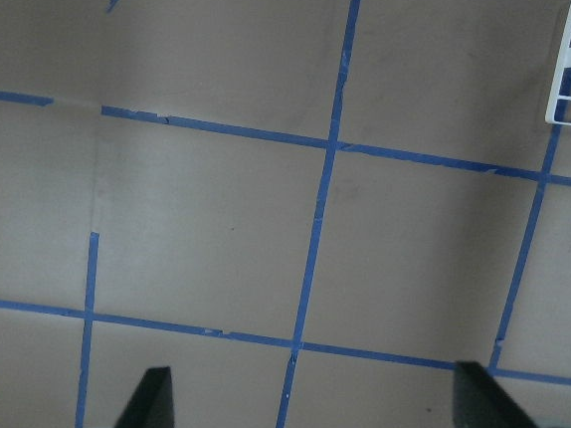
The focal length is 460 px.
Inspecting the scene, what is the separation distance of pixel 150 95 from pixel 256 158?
0.427ft

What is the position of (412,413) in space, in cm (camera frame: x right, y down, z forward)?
(15.5, 24.4, 57.3)

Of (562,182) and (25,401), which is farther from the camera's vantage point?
(25,401)

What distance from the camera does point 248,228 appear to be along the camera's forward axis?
1.704 ft

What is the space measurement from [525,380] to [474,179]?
259 mm

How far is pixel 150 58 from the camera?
479 mm

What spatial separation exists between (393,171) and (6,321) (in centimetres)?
47.9

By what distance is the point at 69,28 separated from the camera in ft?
1.545

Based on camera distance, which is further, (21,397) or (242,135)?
(21,397)

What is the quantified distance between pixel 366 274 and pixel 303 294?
0.075 m

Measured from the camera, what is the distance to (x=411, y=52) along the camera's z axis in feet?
1.587

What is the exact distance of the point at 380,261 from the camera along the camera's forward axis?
0.531 meters

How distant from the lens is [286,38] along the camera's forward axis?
1.568 ft

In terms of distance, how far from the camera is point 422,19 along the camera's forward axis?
1.565ft

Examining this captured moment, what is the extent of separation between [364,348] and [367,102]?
28.5cm

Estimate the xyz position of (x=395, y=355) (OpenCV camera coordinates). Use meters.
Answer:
(0.131, 0.169, 0.556)

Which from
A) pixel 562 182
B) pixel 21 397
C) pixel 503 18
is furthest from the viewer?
pixel 21 397

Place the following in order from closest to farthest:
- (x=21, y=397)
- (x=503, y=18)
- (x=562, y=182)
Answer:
(x=503, y=18), (x=562, y=182), (x=21, y=397)

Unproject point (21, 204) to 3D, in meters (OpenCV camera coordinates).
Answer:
(-0.294, -0.010, 0.508)

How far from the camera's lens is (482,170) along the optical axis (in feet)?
1.678

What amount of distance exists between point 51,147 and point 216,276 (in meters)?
0.229

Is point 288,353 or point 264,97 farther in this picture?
point 288,353

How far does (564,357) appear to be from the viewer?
1.840ft
